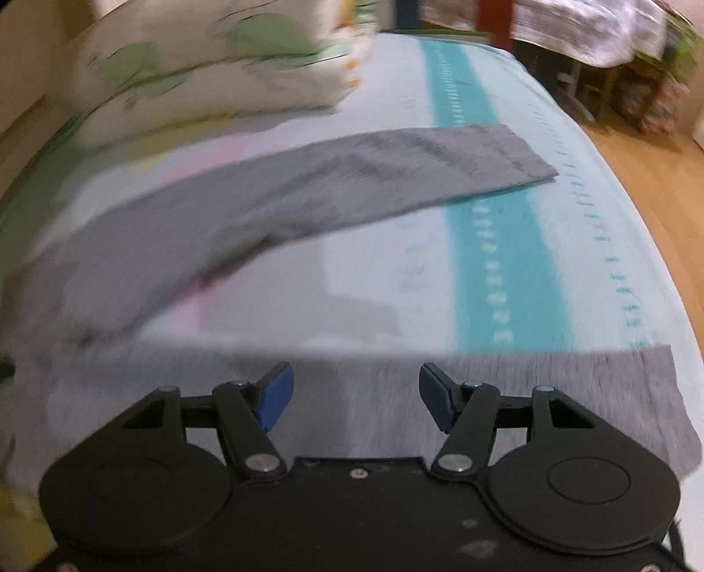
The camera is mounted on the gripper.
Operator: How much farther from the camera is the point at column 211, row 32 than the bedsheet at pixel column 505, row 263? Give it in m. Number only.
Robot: 0.045
